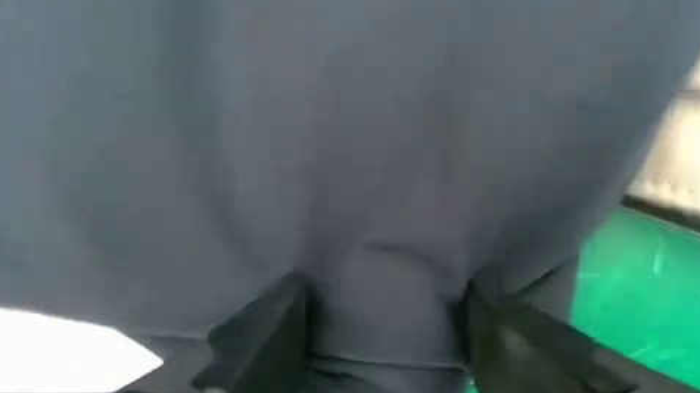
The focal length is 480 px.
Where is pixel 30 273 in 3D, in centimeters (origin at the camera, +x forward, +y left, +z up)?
(13.1, 9.0, -2.1)

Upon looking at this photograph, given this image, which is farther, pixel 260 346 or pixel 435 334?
pixel 435 334

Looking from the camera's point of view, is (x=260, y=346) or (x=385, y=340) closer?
(x=260, y=346)

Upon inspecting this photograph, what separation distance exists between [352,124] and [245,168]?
0.029 metres

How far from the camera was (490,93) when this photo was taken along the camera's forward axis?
110 millimetres

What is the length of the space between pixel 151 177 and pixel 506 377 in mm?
97

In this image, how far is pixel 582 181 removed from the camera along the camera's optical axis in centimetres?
10.9

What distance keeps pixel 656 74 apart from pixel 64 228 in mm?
151

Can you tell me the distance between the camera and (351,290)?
0.368 feet

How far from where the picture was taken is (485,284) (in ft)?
0.335

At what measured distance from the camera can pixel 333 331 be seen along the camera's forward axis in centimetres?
11.1

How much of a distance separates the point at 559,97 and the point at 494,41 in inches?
0.76

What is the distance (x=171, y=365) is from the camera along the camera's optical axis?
0.064 meters

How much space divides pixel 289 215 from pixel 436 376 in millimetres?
51

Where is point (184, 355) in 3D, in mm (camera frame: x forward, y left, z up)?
(65, 23, -22)

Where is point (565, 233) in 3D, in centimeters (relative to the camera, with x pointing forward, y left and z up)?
(11.0, -5.0, -0.9)

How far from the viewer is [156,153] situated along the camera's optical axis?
124mm

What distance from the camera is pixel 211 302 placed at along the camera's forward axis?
12.2cm

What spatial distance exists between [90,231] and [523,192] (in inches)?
4.39

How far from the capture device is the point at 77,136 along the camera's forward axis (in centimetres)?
12.7
